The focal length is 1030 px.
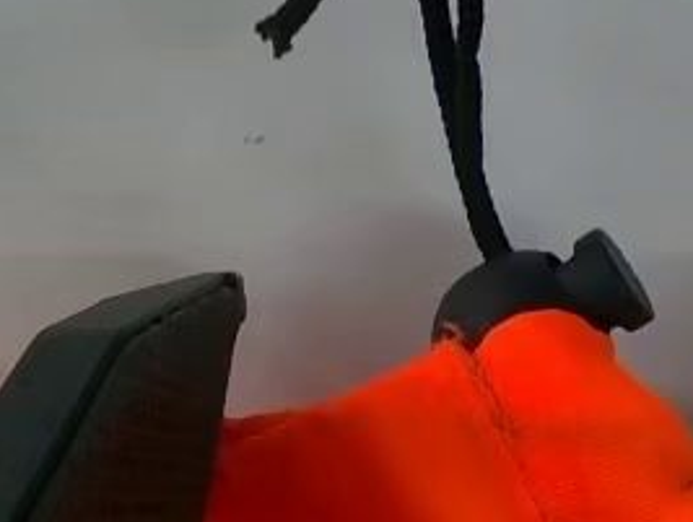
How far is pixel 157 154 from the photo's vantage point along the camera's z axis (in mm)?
122

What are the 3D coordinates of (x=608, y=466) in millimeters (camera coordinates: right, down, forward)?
(22, 17, 84)

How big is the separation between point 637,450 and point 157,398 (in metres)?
0.04

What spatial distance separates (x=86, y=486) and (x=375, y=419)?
2.8 cm

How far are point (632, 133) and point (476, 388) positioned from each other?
0.141 ft

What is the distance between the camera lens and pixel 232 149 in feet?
0.40

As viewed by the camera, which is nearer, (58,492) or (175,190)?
(58,492)

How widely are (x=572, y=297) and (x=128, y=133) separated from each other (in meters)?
0.06

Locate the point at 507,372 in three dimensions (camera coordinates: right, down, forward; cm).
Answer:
(1.4, 1.0, 8.8)

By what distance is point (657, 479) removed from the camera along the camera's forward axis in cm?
8.3

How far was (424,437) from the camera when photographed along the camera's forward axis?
88 millimetres

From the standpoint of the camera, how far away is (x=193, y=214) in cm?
12.0

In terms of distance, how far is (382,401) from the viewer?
0.297 ft

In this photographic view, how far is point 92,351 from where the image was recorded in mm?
79

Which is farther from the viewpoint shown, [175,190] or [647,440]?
[175,190]

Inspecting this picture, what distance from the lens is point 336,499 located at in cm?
9.0

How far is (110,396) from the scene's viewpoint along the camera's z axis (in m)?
0.08

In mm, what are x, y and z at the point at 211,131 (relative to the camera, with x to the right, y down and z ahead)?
(-15, -15, 121)

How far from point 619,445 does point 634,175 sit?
1.60 inches
